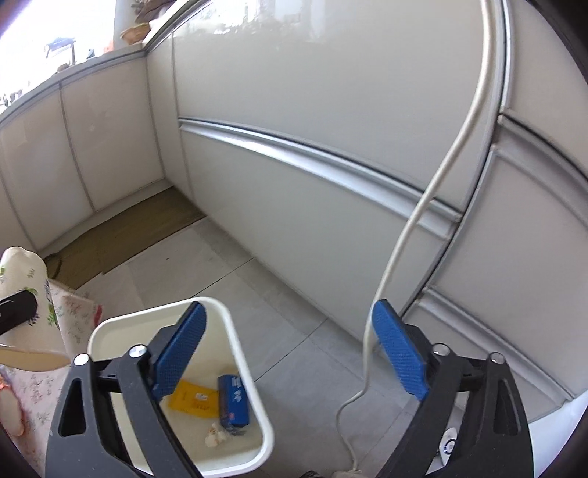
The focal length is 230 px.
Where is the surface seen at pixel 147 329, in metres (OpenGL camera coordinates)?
(-0.200, -0.121, -0.256)

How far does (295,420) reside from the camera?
0.362 m

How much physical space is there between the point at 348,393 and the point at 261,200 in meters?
0.451

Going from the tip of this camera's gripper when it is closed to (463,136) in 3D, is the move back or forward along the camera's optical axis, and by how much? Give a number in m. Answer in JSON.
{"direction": "back", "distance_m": 0.033}

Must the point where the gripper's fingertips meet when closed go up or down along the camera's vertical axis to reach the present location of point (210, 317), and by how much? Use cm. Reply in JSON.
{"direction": "down", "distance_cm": 6.4}

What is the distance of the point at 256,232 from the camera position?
1.678 feet

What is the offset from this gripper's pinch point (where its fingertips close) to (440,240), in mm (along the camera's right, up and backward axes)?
(162, 40, -77)

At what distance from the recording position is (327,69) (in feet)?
0.661

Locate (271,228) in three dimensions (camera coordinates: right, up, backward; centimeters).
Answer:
(-3.8, 3.0, -45.6)

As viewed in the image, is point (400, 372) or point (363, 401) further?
point (363, 401)

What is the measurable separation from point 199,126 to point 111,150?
1.965 feet

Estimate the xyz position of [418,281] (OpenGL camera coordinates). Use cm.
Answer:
(16.3, -4.9, -25.2)

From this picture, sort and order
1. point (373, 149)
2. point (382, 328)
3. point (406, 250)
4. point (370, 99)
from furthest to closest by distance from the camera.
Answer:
point (406, 250) > point (373, 149) > point (370, 99) > point (382, 328)

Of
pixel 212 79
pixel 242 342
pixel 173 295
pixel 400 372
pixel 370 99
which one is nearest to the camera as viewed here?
pixel 400 372

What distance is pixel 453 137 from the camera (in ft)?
0.488

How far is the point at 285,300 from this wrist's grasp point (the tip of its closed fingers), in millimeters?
473

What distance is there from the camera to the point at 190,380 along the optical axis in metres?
0.356

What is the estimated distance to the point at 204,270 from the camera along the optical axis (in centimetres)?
65.7

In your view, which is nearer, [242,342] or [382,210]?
[382,210]

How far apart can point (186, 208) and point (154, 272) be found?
0.360m

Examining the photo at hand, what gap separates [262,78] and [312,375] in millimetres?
571

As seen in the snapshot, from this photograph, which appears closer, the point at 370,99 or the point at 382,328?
the point at 382,328

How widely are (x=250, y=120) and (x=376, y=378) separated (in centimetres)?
58.4

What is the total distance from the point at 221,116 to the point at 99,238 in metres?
0.838

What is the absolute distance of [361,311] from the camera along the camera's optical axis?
36.8cm

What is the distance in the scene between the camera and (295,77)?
23.7 centimetres

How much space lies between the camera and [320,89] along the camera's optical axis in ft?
0.733
